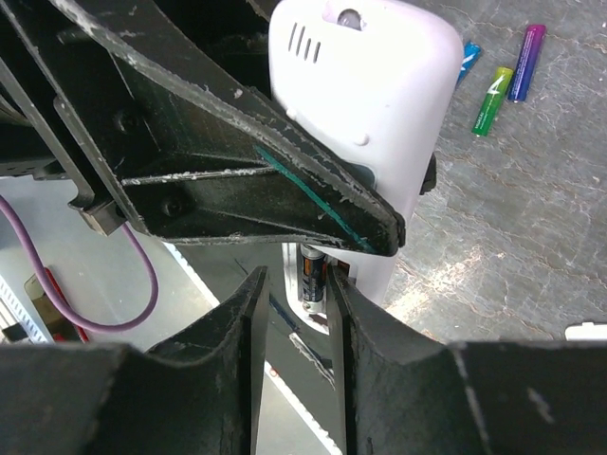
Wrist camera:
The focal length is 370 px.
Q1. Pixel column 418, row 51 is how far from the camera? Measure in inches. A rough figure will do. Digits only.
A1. 3

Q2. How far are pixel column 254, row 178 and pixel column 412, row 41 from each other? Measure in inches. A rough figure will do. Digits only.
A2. 2

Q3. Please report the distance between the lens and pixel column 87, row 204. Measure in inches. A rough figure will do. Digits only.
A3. 5

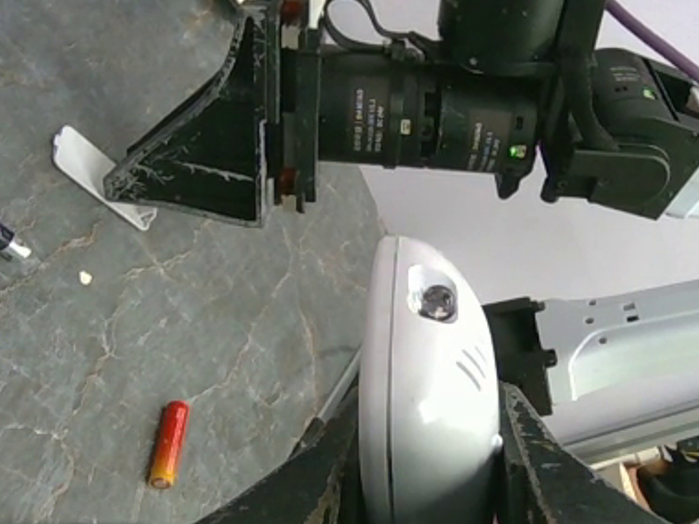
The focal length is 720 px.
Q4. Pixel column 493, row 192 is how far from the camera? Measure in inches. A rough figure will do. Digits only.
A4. 31

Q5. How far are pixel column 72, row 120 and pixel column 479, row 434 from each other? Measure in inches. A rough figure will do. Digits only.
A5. 13

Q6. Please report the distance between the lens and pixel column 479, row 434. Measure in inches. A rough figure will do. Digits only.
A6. 4

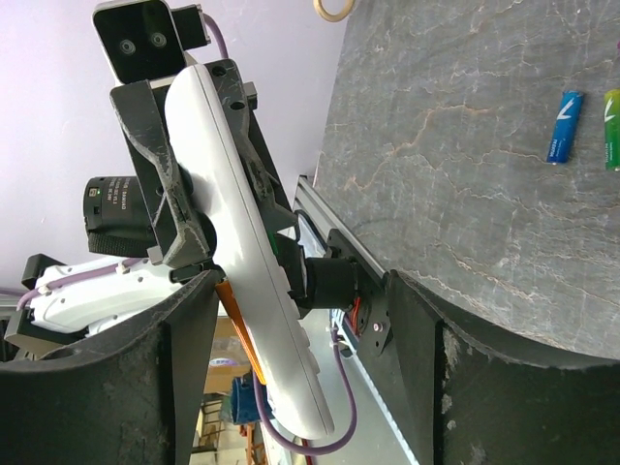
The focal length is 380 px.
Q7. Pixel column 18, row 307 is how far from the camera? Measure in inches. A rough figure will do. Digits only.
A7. 15

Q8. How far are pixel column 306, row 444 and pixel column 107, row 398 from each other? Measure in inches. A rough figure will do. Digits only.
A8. 24

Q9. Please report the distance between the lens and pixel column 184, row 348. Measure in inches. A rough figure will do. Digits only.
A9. 4

